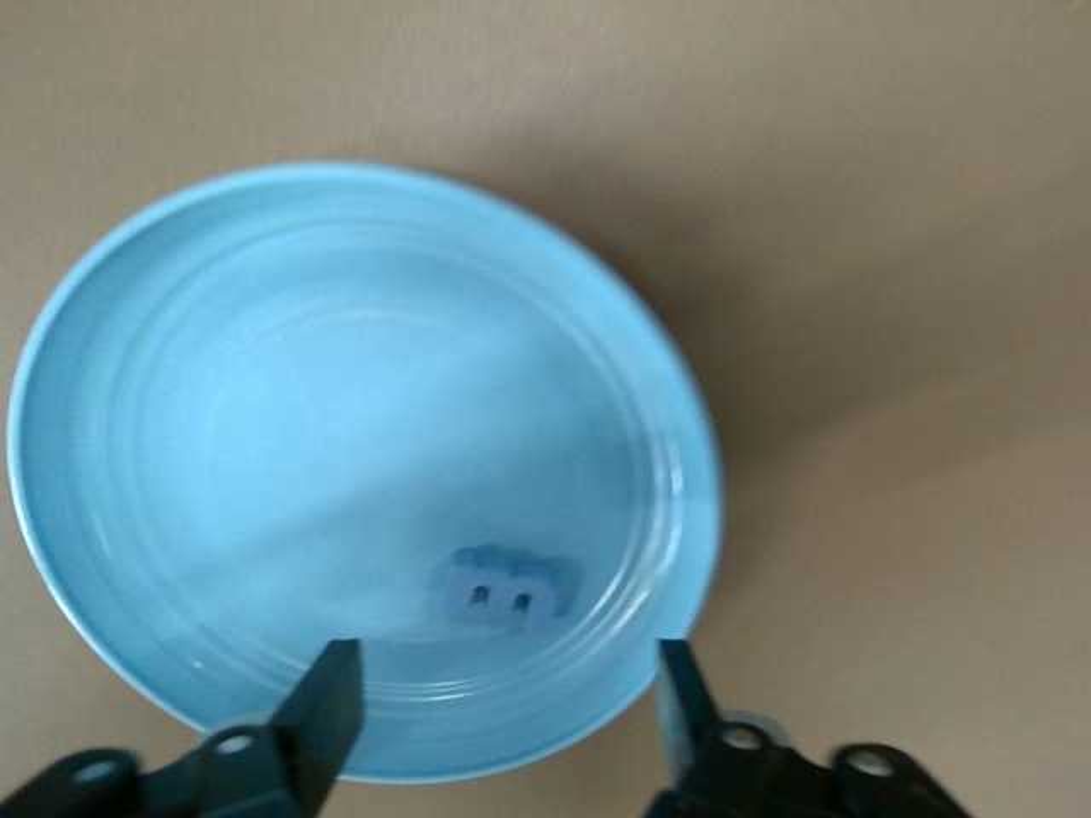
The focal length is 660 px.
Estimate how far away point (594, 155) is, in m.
0.171
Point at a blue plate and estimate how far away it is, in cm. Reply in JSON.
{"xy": [205, 377], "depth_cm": 18.6}
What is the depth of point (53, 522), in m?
0.188
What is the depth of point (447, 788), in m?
0.253
